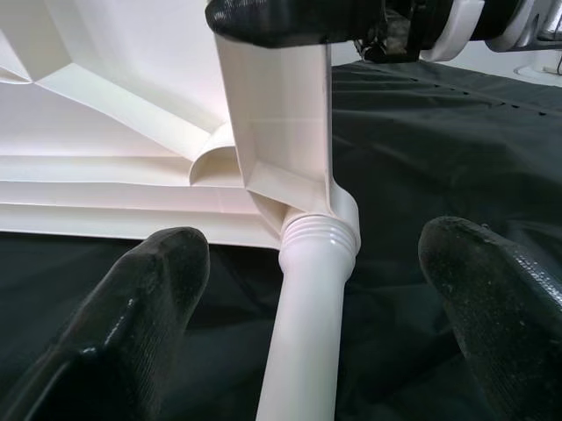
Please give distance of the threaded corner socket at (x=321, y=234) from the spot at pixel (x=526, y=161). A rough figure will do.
0.33 m
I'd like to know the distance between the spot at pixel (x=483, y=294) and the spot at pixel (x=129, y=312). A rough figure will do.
0.07 m
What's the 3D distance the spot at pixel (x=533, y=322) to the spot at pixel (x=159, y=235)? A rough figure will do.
0.08 m
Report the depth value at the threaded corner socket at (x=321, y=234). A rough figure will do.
0.24 m
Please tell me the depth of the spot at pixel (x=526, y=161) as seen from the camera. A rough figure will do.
0.43 m
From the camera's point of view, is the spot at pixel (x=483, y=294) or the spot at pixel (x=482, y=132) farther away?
the spot at pixel (x=482, y=132)
